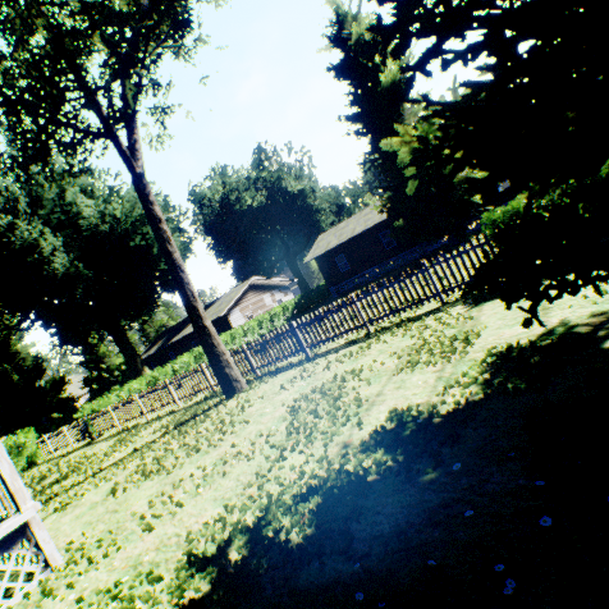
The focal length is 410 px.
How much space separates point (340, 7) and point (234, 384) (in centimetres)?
3008

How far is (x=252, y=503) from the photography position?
5411 millimetres

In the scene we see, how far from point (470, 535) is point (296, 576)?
156 cm

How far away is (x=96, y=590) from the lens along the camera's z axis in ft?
16.3

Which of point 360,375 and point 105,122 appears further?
point 105,122

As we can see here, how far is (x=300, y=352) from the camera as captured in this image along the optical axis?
1485 centimetres

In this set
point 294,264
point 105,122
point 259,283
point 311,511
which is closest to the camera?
point 311,511

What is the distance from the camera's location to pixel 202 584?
4.15 m

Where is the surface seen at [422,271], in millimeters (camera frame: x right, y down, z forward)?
(3452, -933, 12142)

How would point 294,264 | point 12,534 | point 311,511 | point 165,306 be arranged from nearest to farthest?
point 311,511 < point 12,534 < point 294,264 < point 165,306

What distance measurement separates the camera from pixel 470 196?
5.23 metres

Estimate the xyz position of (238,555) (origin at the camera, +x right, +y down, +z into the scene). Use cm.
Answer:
(-71, 271, 435)

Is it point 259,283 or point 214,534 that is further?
point 259,283

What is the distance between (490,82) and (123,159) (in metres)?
13.1

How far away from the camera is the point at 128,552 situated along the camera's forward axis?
579 cm

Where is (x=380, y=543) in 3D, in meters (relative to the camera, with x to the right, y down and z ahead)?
(0.65, 2.06, 3.51)

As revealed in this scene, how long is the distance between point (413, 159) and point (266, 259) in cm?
3233

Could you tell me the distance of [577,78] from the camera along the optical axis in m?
2.92

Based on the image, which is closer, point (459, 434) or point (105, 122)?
point (459, 434)

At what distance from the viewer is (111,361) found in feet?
186

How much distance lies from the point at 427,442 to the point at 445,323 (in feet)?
18.1

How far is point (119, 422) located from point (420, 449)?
2010 cm

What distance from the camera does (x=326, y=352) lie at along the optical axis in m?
13.7
